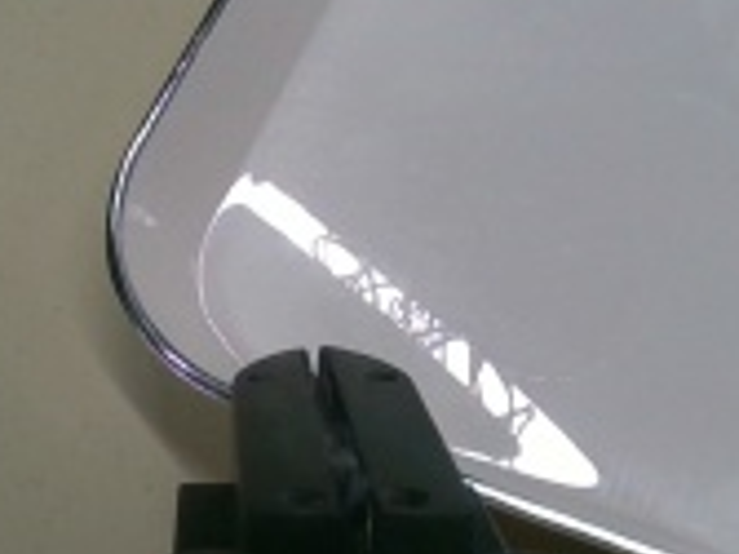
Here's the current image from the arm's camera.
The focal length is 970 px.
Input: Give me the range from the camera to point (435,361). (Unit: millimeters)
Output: 121 millimeters
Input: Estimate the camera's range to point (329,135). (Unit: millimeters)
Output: 155 millimeters
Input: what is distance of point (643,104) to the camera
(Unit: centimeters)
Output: 15.3 centimeters
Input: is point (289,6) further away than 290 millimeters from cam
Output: no
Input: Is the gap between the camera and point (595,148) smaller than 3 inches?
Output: no
